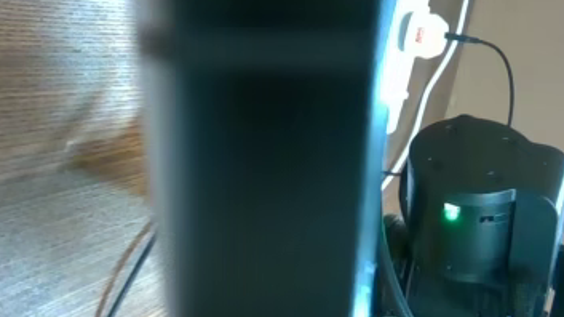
<question>What's the distance to the spot at <499, 180> from the camera position? Report lengths in centimetres.</question>
<answer>23.1 centimeters.</answer>
<question>Is the spot at <0, 268> more distant from the camera than 30 centimeters? Write 1 for yes and 0 for no.</question>
<answer>0</answer>
<question>What's the depth of the spot at <48, 263> in this frame? Report lengths in centimetres.</question>
<answer>About 27.5 centimeters.</answer>
